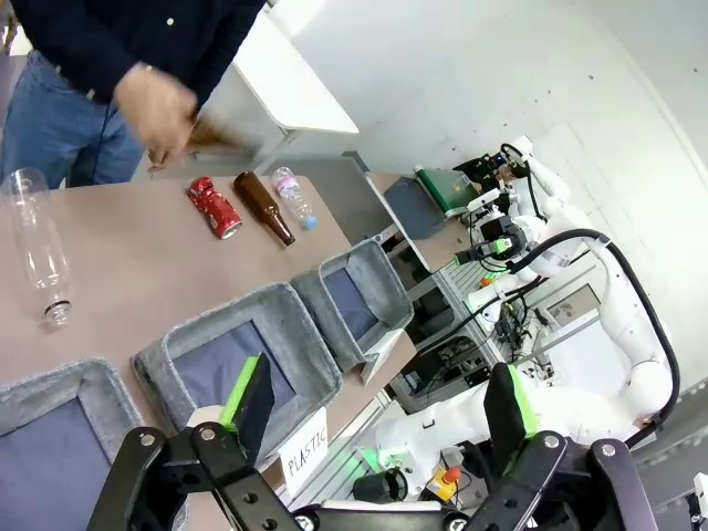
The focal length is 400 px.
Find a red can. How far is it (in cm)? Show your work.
Position in the image: (222, 216)
Edge pixels: (203, 214), (225, 199)
Size in the image = sqrt((225 - 203)^2 + (214 - 199)^2) = 27 px
Physical size: about 5.3 cm
Distance from the camera = focal length * physical size / size in the image = 400 * 5.3 / 27 = 78.5 cm
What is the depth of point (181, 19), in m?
0.529
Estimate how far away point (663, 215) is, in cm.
236.1
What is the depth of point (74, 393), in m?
0.405
